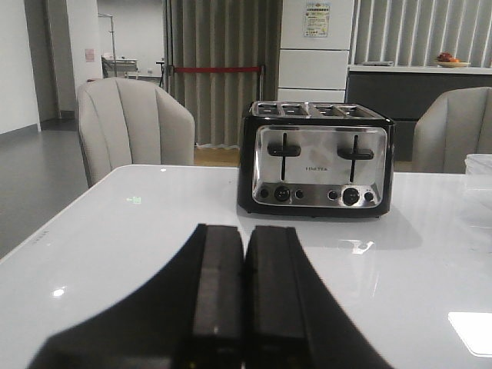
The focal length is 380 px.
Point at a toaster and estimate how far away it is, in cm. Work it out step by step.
Location: (317, 159)
Edges: (240, 155), (392, 163)
Apparent size = √((392 − 240)² + (163 − 155)²) = 152 px
Actual size ≈ 25.3 cm
Distance from the camera = focal length × actual size / apparent size = 380 × 25.3 / 152 = 63.2 cm
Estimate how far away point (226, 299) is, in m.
0.08
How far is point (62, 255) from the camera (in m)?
0.52
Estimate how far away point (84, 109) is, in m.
1.40
